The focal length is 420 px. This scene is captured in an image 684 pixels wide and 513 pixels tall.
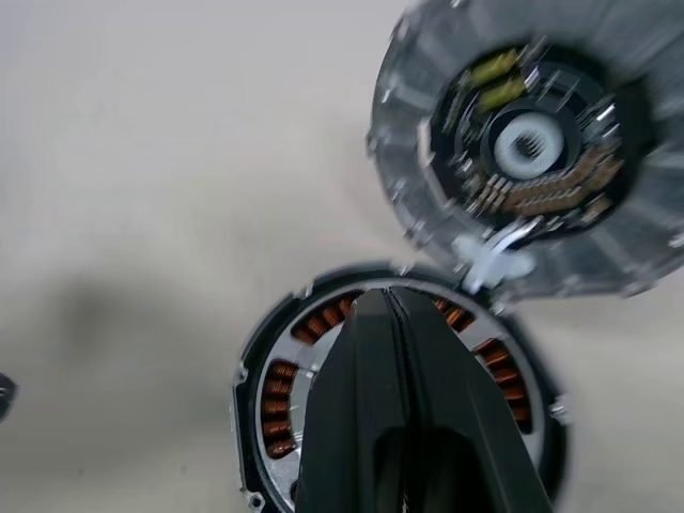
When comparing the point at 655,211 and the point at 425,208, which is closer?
the point at 655,211

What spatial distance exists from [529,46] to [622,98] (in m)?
0.025

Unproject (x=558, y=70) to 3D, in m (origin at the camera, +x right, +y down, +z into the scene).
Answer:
(0.054, -0.045, 0.101)

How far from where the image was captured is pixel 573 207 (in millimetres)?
115

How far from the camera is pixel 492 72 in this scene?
109 mm

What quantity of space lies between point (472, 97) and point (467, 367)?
79 millimetres

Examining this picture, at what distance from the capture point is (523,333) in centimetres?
12.9

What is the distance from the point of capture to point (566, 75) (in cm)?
10.1

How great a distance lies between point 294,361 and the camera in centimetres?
13.4

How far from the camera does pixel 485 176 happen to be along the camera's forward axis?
0.412 feet

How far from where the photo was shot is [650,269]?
108mm

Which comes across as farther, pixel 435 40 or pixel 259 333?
pixel 259 333

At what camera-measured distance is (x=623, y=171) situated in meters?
0.103

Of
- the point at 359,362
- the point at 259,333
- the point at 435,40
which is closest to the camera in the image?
the point at 359,362

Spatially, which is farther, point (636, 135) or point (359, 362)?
point (636, 135)

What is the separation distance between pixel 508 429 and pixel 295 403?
0.079 m

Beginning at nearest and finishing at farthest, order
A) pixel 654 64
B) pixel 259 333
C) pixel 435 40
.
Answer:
pixel 654 64 → pixel 435 40 → pixel 259 333

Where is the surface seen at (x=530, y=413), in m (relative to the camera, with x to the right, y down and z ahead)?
(0.054, 0.044, 0.118)

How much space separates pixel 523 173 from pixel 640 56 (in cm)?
3.7

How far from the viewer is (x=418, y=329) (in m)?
0.075

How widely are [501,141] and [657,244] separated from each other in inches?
1.84

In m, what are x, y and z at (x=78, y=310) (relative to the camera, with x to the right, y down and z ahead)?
(-0.108, 0.022, 0.175)

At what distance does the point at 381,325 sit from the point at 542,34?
80 millimetres
